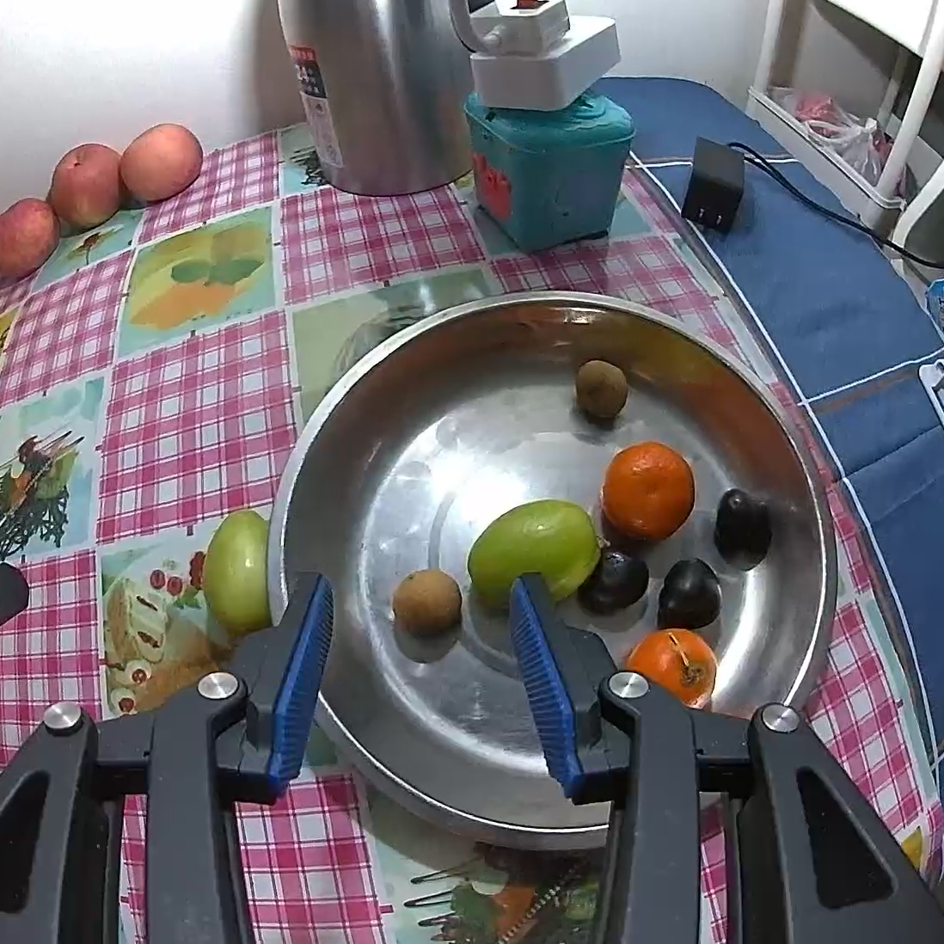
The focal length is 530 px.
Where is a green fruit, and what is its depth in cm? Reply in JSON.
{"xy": [550, 537], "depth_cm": 18.2}
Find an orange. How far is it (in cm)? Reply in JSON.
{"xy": [646, 491], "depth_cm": 19.1}
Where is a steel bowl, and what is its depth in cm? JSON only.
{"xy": [455, 425], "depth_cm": 25.0}
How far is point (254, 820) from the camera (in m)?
0.176
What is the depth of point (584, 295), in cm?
23.6
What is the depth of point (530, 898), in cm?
14.3
